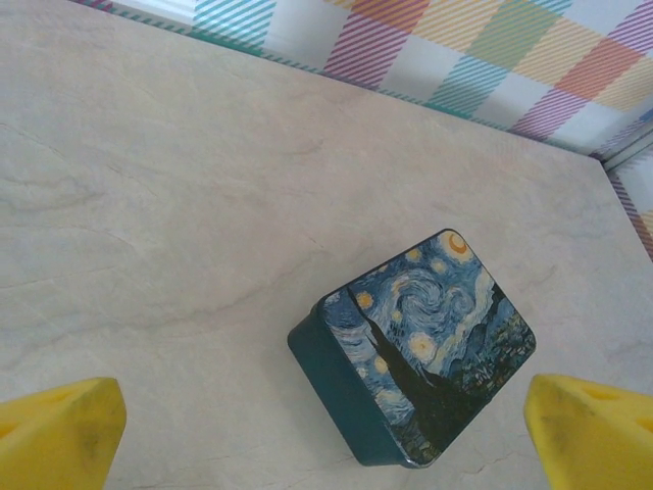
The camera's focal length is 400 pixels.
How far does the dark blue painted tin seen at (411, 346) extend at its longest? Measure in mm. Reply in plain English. The span of the dark blue painted tin seen at (411, 346) along its longest direction is 181 millimetres.
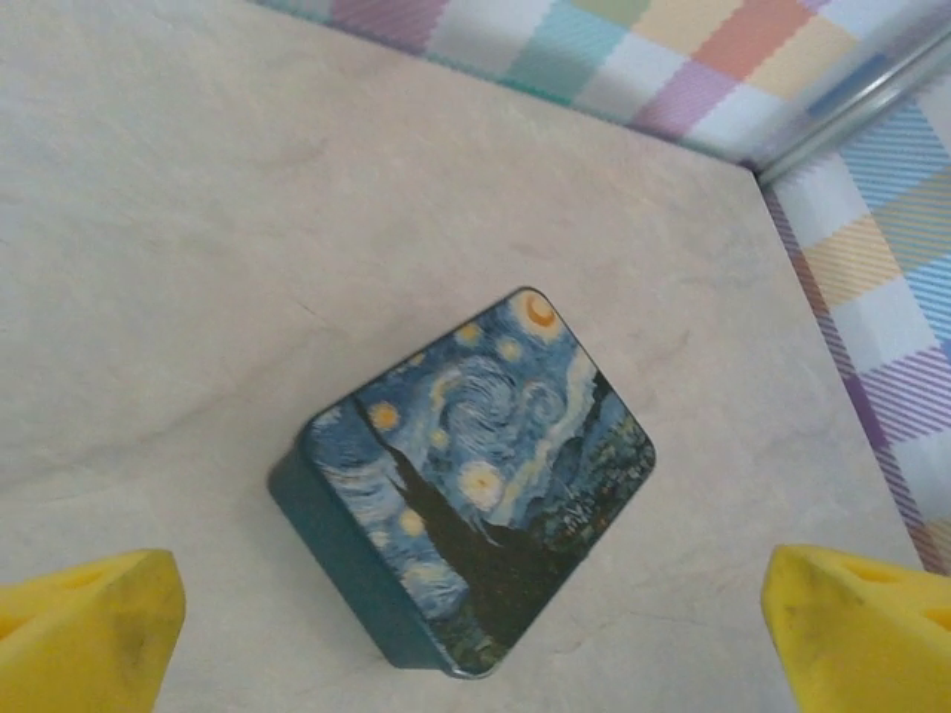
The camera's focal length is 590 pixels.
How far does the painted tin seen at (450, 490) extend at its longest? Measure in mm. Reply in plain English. The span of the painted tin seen at (450, 490) along its longest direction is 180 millimetres.
